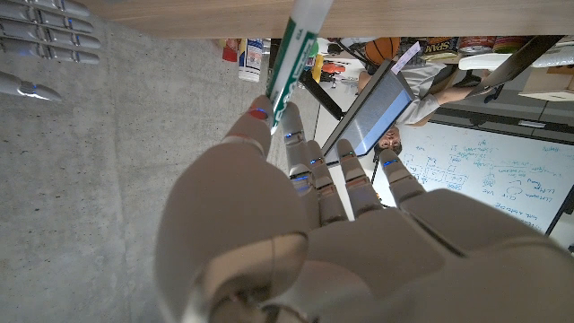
**Question:** Calculate the distance from pixel (257, 59) to pixel (166, 103). (in mm) Format: JSON
**Answer:** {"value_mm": 460}

**Question:** Calculate the distance from pixel (457, 141) to pixel (151, 57). (in mm) Format: JSON
**Answer:** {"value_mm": 2019}

**Question:** Calculate the distance from pixel (369, 17) to pixel (484, 149). (in mm) Format: JSON
**Answer:** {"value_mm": 1715}

**Question:** I need to know which of pixel (257, 59) and pixel (457, 141) is farther from the camera. Format: JSON
**Answer:** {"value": "pixel (457, 141)"}

**Question:** Please identify which of pixel (369, 17) and pixel (180, 44) is nearest the camera. Format: JSON
**Answer:** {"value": "pixel (369, 17)"}

**Question:** What is the depth value of pixel (484, 149) (mm)? Format: JSON
**Answer:** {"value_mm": 1461}

**Question:** How far is pixel (166, 103) from where the picture was taken (mm)? Format: JSON
**Answer:** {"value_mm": 909}

